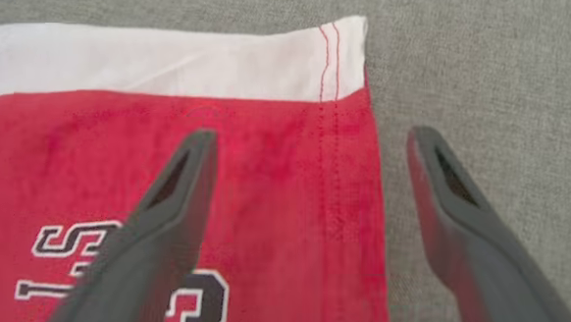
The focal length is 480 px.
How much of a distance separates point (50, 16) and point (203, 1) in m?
0.070

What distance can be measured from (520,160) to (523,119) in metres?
0.016

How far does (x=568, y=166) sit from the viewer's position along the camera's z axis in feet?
0.487

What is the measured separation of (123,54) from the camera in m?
0.198

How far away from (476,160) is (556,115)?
33 millimetres

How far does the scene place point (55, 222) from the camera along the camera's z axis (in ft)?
0.532

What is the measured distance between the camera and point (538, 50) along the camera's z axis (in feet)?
0.554

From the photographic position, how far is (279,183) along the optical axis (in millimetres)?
152

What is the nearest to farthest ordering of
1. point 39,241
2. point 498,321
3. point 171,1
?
point 498,321
point 39,241
point 171,1

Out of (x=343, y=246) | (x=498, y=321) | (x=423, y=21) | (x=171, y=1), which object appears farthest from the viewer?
(x=171, y=1)

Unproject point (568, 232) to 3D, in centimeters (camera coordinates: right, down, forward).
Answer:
(8.6, 2.2, 14.0)

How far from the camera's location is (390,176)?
156 mm

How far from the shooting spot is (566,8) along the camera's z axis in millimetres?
175

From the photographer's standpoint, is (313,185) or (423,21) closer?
(313,185)

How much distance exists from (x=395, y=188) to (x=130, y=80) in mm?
108

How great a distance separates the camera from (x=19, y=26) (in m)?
0.220

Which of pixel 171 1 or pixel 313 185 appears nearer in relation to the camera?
pixel 313 185

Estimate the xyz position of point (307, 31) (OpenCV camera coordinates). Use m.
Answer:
(0.009, -0.052, 0.189)

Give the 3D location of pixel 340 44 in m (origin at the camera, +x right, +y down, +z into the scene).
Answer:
(0.021, -0.045, 0.182)

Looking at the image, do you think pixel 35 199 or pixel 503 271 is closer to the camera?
pixel 503 271

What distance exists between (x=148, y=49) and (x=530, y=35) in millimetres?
150

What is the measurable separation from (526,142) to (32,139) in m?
0.171

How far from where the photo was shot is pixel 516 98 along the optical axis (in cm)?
16.2
